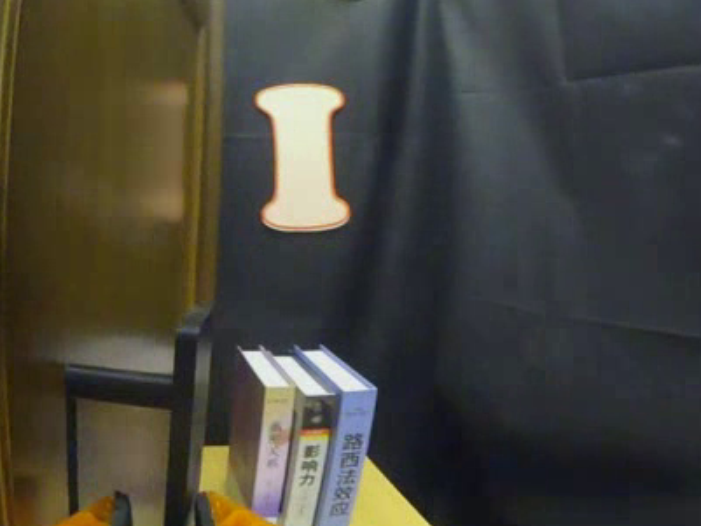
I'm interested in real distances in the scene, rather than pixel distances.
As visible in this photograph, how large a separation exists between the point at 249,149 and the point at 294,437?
78.8cm

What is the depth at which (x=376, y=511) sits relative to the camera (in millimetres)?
721

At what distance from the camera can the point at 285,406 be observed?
576 millimetres

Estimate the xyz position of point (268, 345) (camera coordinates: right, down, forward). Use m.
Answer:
(-0.175, 0.205, 1.212)

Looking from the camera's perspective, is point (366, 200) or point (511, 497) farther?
point (366, 200)

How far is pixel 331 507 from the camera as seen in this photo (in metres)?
0.565

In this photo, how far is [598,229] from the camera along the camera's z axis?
2.551 ft

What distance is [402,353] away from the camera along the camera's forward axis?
1.125m

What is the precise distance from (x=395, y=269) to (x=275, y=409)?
64.9 centimetres

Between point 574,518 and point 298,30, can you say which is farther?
point 298,30

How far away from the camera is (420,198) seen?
114.9cm

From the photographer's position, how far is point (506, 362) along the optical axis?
88.9 centimetres

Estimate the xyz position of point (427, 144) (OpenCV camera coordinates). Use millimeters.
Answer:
(170, -271, 1140)

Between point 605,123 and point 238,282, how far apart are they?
2.666 feet

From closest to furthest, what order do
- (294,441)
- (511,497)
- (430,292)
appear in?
(294,441)
(511,497)
(430,292)

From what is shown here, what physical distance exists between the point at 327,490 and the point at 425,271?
61.9 centimetres

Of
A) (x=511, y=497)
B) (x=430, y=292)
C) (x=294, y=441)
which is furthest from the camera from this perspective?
(x=430, y=292)

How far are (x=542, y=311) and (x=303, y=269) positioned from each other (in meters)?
0.549

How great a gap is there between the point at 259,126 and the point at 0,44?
43.25 inches

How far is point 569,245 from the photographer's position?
821 mm

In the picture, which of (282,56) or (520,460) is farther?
(282,56)

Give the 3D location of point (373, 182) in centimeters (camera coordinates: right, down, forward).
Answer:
(5.4, -19.4, 121.1)

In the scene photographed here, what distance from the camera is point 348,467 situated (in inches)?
21.90
